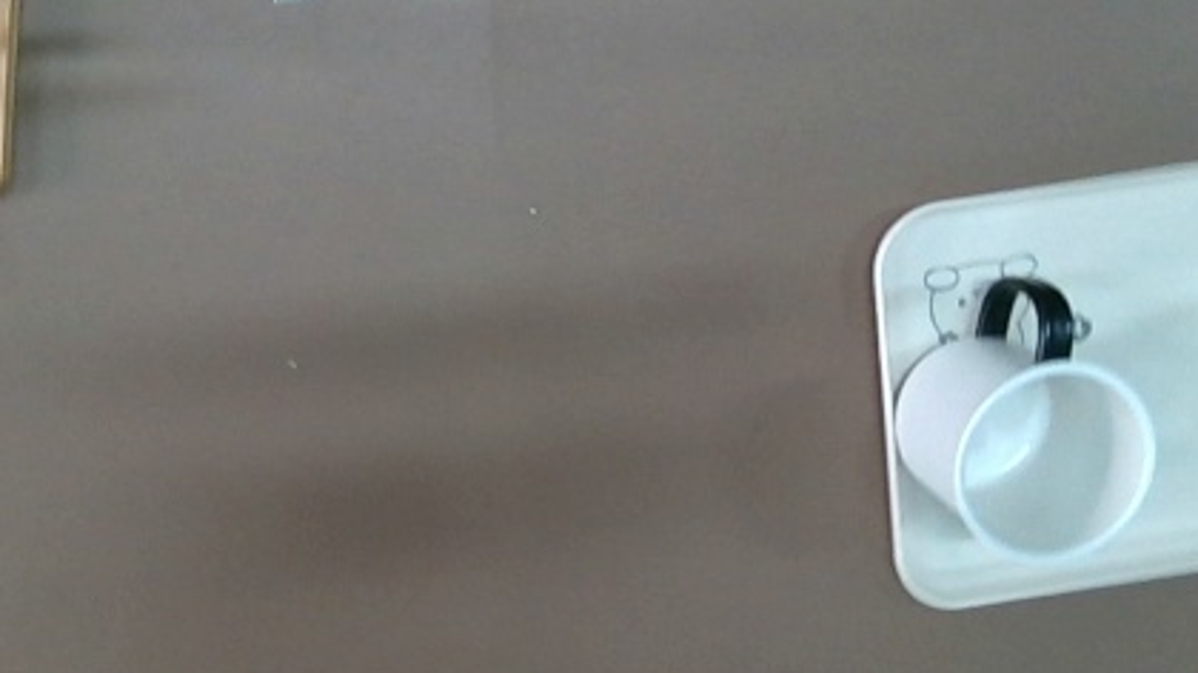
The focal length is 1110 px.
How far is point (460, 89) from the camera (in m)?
0.54
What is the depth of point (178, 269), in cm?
54.2
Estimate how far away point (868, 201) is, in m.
0.56
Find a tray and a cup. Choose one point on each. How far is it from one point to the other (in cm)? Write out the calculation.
Tray: at (1142, 249), depth: about 56.8 cm
Cup: at (1039, 449), depth: about 58.4 cm
Difference in the image plane: about 11.5 cm
Depth difference = 58.4 - 56.8 = 1.6 cm
Total distance = sqrt(difference in the image plane^2 + depth difference^2) = sqrt(11.5^2 + 1.6^2) = 11.6 cm
